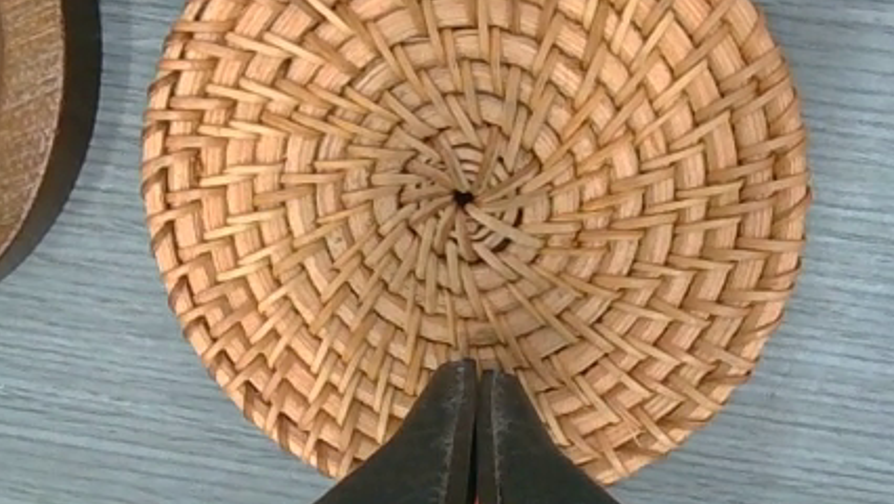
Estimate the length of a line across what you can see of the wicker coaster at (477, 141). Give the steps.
Physical size ≈ 10.5 cm
Edge pixels: (143, 158), (806, 173)
Size in the image = √((806 - 143)² + (173 - 158)²) = 663 px
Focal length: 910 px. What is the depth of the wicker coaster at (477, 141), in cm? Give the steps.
Distance = focal length × physical size / size in the image = 910 × 10.5 / 663 = 14.4 cm
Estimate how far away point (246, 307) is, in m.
0.150
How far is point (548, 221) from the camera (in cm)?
14.4
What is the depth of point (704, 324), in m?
0.144
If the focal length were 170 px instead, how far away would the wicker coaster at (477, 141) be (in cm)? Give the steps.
Distance = focal length × physical size / size in the image = 170 × 10.5 / 663 = 2.7 cm
